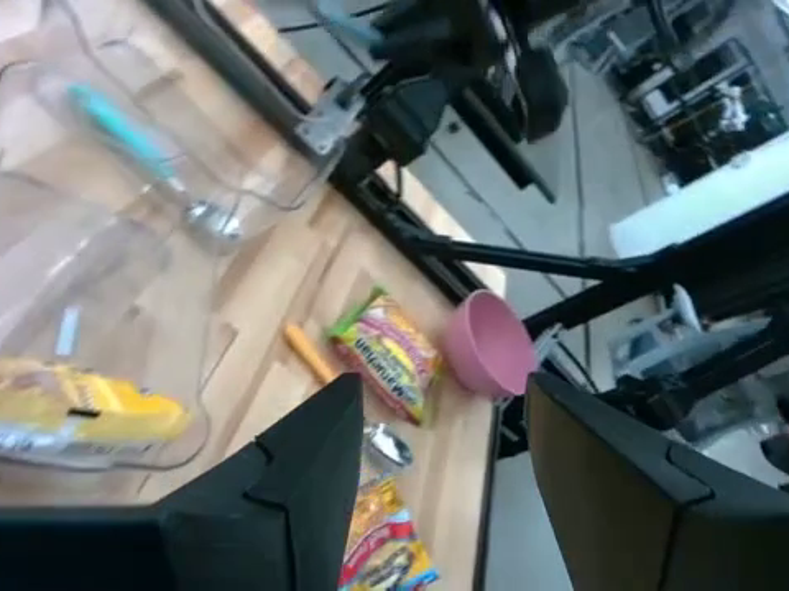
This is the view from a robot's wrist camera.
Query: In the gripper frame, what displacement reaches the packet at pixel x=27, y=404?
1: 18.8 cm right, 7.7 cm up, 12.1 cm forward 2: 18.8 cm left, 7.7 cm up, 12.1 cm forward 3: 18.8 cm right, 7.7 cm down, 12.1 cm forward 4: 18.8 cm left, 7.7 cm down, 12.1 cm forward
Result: 4: 18.8 cm left, 7.7 cm down, 12.1 cm forward
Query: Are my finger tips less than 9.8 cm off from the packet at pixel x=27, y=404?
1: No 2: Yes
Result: 1: No
